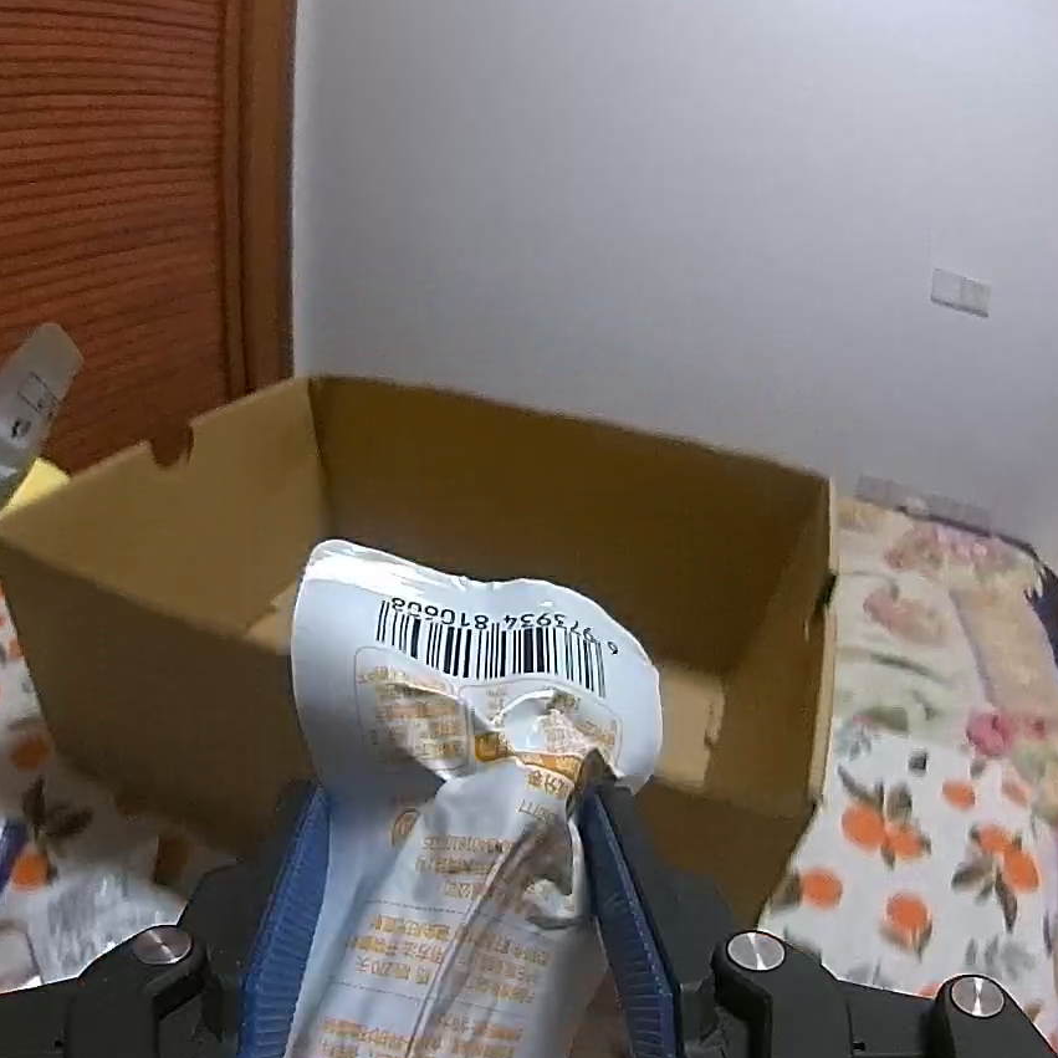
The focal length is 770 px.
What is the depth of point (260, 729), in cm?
23.0
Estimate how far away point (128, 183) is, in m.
0.944
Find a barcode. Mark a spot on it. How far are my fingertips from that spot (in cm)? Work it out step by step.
Where the fingertips would meet: pixel (461, 815), depth: about 12.9 cm
Barcode: pixel (491, 652), depth: about 13.5 cm
Forward = object depth - fingertip depth = 13.5 - 12.9 = 0.6 cm
Right of the fingertips: about 0.5 cm
Down from the fingertips: about -2.8 cm
Distance = sqrt(forward^2 + right^2 + down^2) = sqrt(0.6^2 + 0.5^2 + (-2.8)^2) = 2.9 cm
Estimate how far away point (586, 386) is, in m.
2.087
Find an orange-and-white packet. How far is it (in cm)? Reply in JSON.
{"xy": [458, 709], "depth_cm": 12.2}
